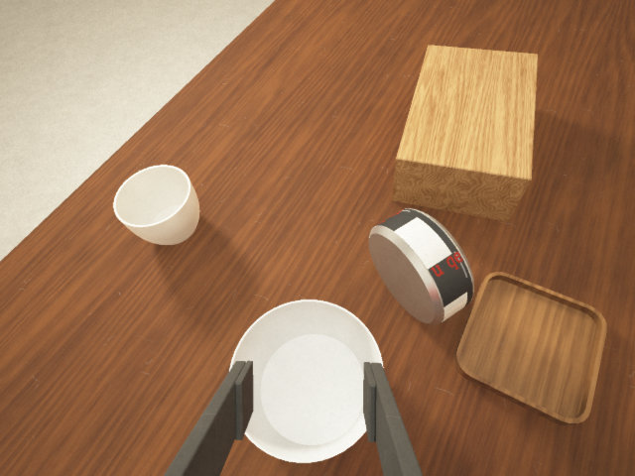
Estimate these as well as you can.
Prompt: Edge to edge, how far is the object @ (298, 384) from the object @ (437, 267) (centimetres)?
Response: 4

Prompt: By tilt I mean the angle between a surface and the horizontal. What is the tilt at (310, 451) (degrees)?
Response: 70

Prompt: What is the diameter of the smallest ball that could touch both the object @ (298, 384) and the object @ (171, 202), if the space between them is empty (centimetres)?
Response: 12

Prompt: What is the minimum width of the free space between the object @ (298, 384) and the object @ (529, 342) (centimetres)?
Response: 6

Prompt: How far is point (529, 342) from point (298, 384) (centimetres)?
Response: 18

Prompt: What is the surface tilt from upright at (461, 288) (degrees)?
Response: 31

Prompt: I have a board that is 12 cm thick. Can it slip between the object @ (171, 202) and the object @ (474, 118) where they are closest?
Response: Yes.

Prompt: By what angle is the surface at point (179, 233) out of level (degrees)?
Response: 77

